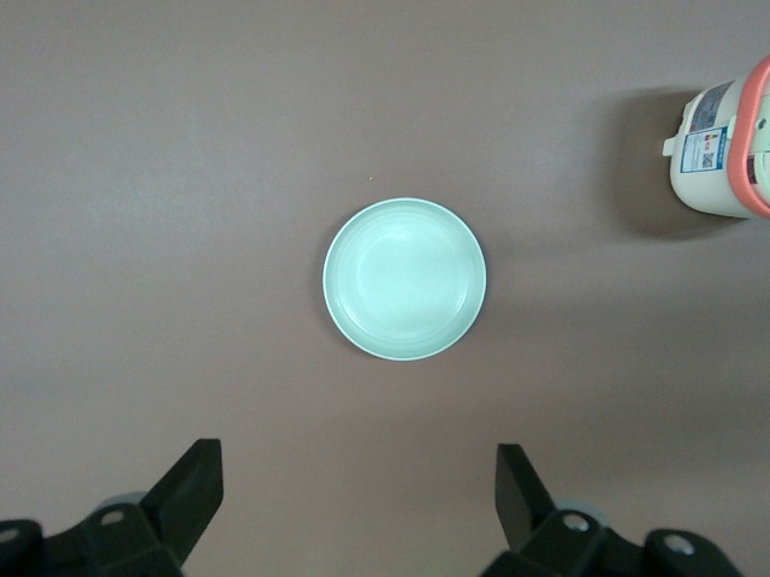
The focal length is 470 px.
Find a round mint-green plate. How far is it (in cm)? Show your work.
Pixel: (406, 280)
Endpoints: (322, 271), (486, 287)
Size in the image = sqrt((486 - 322)^2 + (287 - 271)^2) = 165 px
Physical size ≈ 18.8 cm
Distance from the camera = focal length * physical size / size in the image = 470 * 18.8 / 165 = 53.6 cm
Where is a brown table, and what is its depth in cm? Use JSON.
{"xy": [182, 180], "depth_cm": 52.2}
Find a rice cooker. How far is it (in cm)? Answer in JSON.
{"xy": [722, 149], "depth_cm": 43.5}
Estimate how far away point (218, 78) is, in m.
0.503
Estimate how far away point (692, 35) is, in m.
0.501
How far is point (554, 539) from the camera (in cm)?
9.1
